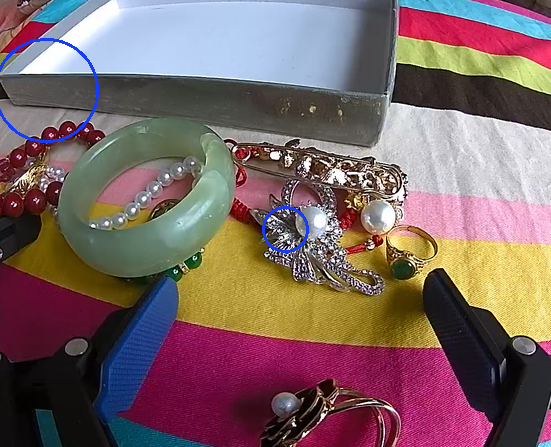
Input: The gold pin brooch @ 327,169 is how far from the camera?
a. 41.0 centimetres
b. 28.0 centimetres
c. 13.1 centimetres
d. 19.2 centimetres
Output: c.
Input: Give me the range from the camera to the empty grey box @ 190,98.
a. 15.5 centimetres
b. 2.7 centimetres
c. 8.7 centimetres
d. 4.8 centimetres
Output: a.
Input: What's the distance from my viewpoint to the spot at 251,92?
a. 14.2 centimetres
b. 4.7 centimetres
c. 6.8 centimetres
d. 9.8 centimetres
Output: a.
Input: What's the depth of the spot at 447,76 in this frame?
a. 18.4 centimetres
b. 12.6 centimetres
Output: a.
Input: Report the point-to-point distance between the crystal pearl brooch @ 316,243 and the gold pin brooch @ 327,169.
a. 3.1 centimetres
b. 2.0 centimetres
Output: a.
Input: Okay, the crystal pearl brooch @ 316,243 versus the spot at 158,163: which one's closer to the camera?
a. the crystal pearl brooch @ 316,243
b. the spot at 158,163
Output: a.
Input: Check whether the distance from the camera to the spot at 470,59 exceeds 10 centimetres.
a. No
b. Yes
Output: b.
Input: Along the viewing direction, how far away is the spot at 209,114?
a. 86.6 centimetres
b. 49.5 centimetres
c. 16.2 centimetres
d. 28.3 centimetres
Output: c.
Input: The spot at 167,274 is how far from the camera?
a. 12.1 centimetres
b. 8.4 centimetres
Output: a.
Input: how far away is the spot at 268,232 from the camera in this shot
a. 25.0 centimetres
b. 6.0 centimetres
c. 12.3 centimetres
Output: c.
